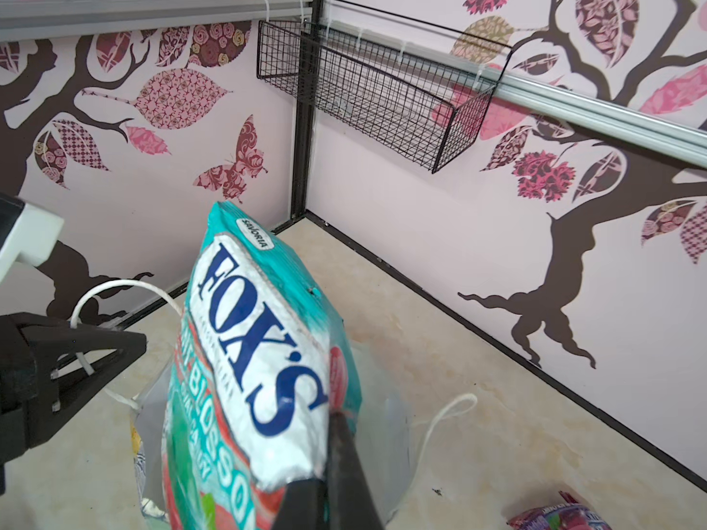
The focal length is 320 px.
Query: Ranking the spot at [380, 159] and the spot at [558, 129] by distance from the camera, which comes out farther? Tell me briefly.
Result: I think the spot at [380, 159].
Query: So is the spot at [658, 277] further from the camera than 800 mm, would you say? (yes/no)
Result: no
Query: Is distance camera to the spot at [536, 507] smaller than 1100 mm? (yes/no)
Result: yes
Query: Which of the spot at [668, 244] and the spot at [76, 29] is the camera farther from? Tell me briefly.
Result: That's the spot at [668, 244].
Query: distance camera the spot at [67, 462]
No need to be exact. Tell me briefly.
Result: The spot at [67, 462] sits about 417 mm away.
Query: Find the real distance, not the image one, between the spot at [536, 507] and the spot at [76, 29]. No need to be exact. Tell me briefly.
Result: It's about 827 mm.
